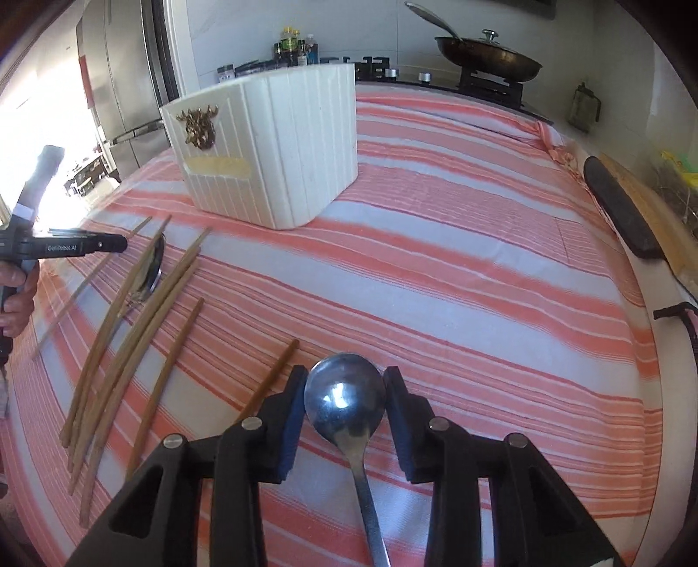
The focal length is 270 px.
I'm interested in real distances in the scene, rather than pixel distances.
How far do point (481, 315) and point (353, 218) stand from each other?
124mm

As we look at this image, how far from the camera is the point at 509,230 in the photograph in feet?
0.64

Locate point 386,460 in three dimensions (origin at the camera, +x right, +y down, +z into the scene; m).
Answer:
(0.019, 0.073, 0.107)

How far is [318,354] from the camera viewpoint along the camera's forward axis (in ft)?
0.47

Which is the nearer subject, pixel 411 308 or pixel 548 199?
pixel 411 308

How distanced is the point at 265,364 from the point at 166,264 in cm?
14.2

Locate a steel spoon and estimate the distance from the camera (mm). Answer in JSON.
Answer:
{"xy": [344, 401], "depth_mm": 96}

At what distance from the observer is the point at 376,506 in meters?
0.09

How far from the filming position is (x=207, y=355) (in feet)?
0.47

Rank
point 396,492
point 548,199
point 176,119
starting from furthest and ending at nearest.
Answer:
point 548,199, point 176,119, point 396,492

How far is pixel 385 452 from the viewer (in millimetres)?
109

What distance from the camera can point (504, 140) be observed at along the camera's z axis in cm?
36.0

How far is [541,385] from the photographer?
118mm

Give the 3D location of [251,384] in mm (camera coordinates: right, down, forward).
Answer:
(-49, 44, 133)

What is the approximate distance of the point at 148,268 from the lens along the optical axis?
0.587 ft

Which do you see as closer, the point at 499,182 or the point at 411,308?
the point at 411,308

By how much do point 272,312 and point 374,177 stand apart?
7.06 inches

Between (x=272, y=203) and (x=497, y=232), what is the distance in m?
0.18
